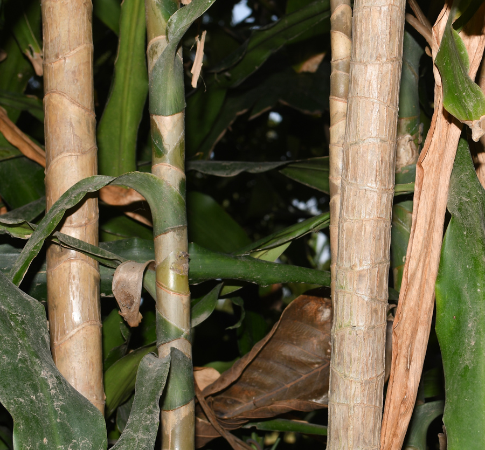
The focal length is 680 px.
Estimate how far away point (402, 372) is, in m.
0.41
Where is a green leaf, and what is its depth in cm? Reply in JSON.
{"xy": [79, 189], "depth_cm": 41.5}
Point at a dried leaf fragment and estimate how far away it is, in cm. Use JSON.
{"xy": [276, 370], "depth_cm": 54.2}
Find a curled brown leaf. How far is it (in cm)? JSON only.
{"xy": [129, 289], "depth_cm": 42.7}
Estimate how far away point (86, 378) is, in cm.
42.4
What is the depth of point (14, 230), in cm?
44.3
